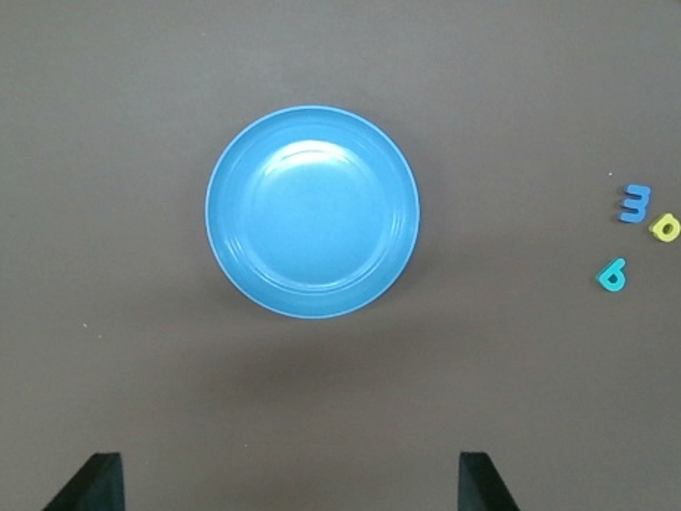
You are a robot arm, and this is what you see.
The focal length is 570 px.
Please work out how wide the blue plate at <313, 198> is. 19.7 centimeters
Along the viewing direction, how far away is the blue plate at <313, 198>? 54.3 centimeters
